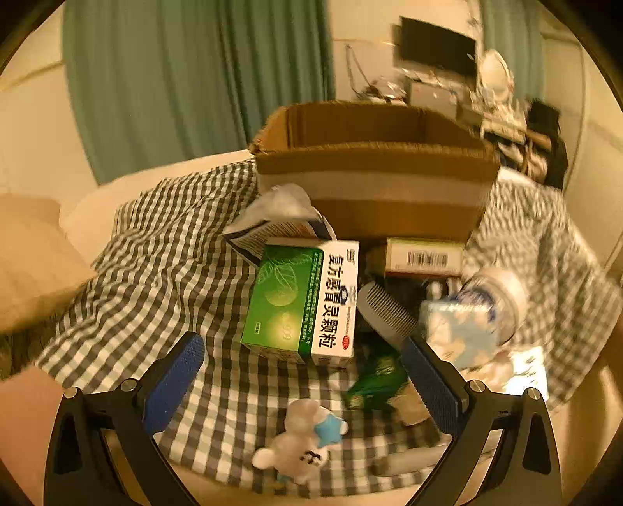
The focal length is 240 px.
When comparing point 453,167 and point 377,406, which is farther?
point 453,167

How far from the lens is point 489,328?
14.1 centimetres

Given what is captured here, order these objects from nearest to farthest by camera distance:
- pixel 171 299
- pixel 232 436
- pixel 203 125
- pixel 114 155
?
pixel 232 436
pixel 171 299
pixel 114 155
pixel 203 125

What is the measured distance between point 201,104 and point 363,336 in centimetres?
182.7

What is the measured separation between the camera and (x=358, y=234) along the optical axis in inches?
10.27

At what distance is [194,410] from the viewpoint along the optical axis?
0.17 metres

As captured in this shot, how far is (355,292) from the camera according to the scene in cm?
16.3

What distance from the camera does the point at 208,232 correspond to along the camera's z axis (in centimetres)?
34.3

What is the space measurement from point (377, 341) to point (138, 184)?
698 mm

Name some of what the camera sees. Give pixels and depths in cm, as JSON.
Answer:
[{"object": "tissue pack", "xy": [458, 330], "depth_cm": 14.5}, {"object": "comb", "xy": [382, 311], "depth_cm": 17.8}, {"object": "green medicine box", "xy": [300, 302], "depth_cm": 16.2}]

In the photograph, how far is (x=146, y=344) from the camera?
0.647 ft

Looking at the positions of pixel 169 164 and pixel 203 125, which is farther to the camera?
pixel 203 125

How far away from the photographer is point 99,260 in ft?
0.88

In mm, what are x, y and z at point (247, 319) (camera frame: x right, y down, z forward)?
(-38, 37, 162)

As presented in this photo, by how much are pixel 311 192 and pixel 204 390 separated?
212 millimetres

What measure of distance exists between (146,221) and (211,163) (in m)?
0.26

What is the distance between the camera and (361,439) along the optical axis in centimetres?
15.4

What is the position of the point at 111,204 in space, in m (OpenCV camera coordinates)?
(-0.507, -0.164, 0.471)
